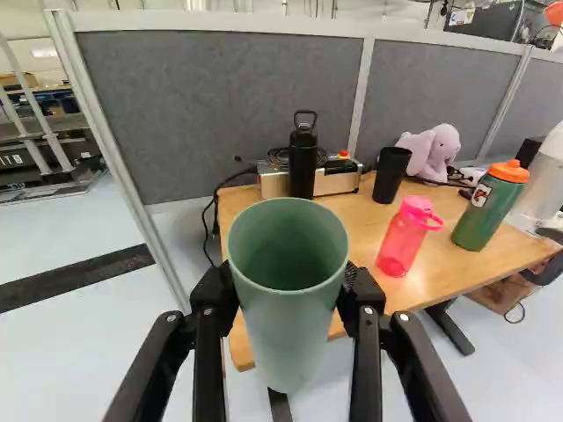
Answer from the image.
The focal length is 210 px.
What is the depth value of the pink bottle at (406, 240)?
39.4 centimeters

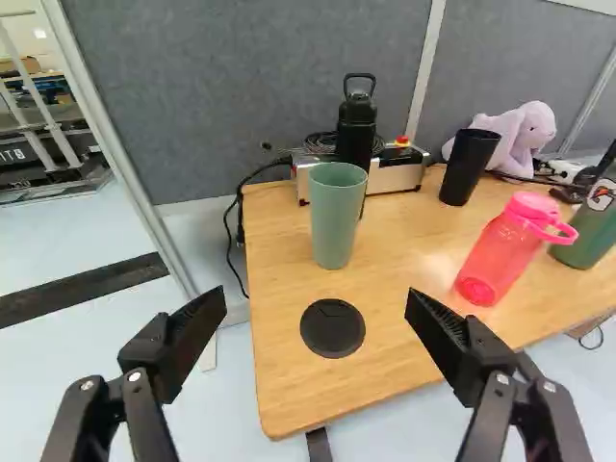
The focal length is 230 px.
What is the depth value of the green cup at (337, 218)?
34.0 centimeters

